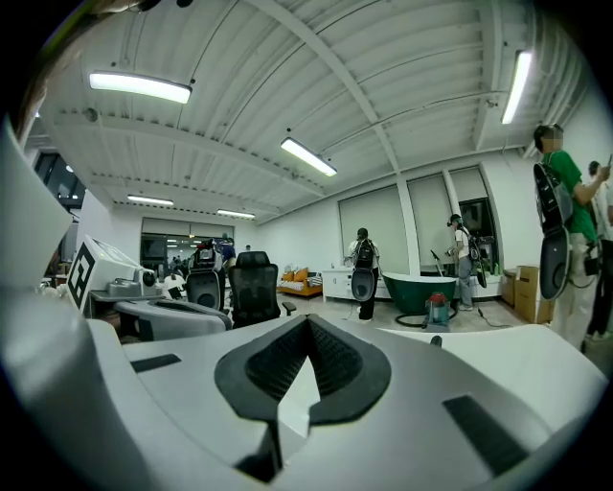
The tub at [420, 292] lies at roughly 1.93 meters from the camera.
The distance from the camera to the surface at [315, 175] is 3.20 meters.
The surface at [237, 270] is at a depth of 1.42 meters.
The segment joining the surface at [277, 179] and the tub at [420, 292] has a length of 3.70 meters.
The z-distance from the camera to the surface at [200, 193] is 3.28 meters.
From the lens, the surface at [201, 130] is about 1.53 meters away.
The surface at [274, 144] lies at roughly 2.14 meters from the camera.
The range from the camera to the surface at [277, 179] is 3.28 meters.
